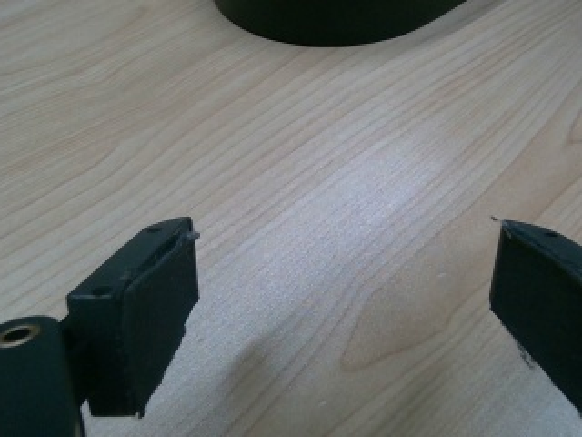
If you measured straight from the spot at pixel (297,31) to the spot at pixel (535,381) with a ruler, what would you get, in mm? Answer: Roughly 178 mm in a straight line.
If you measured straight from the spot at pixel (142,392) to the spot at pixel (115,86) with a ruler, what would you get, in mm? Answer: Roughly 166 mm in a straight line.
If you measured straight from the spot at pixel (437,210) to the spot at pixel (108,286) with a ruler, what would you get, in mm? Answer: Roughly 113 mm in a straight line.
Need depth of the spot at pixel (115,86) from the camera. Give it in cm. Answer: The depth is 19.5 cm.
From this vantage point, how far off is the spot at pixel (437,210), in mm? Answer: Roughly 142 mm from the viewpoint.
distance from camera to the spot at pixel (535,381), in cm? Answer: The camera is 10.8 cm from the spot at pixel (535,381).
